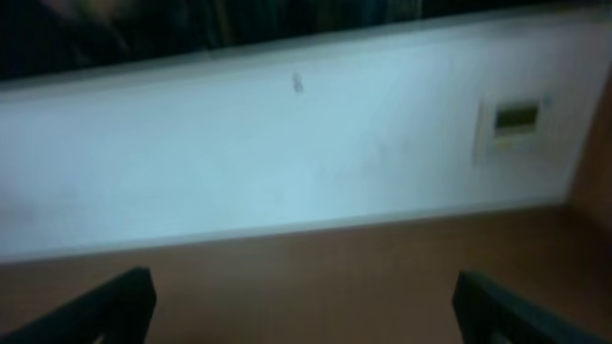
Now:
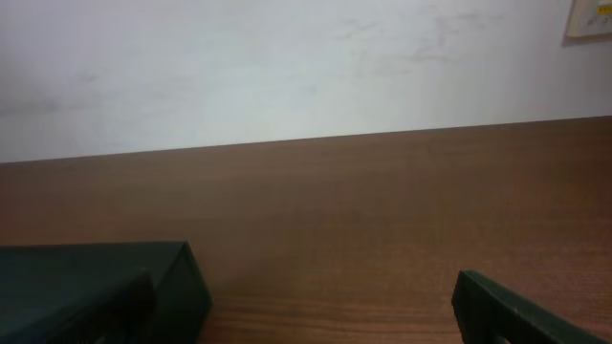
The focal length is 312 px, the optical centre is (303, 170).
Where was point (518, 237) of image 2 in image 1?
out of view
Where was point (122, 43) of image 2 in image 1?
[104, 159]
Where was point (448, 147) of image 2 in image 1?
[391, 245]
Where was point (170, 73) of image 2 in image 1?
[150, 181]
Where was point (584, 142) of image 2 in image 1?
[489, 241]
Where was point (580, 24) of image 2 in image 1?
[482, 151]
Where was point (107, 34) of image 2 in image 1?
[89, 152]
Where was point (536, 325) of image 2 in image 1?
on the gripper
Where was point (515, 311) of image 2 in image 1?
on the gripper
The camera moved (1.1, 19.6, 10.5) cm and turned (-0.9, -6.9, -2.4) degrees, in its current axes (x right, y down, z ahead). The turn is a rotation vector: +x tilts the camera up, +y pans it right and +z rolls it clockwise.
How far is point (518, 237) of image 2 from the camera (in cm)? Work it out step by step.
Match in image 1: out of view, so can't triangulate
Depth by eye ≈ 32.6 cm
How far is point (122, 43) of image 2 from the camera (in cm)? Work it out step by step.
Match in image 1: (104, 159)
Lens distortion: small
Corrected for the turn = (104, 159) rotated by (0.9, 6.9, 2.4) degrees = (154, 148)
Parallax in y = 148 − 43 = 105 px
Pixels from centre = 148 − 170 = -22 px
Depth = (focal length × move down − pixels from centre × move ahead) ÷ parallax = (312 × 19.6 − (-22) × 10.5) ÷ 105 = (6115.2 − (-231)) ÷ 105 = 6346.2 ÷ 105 = 60.4 cm
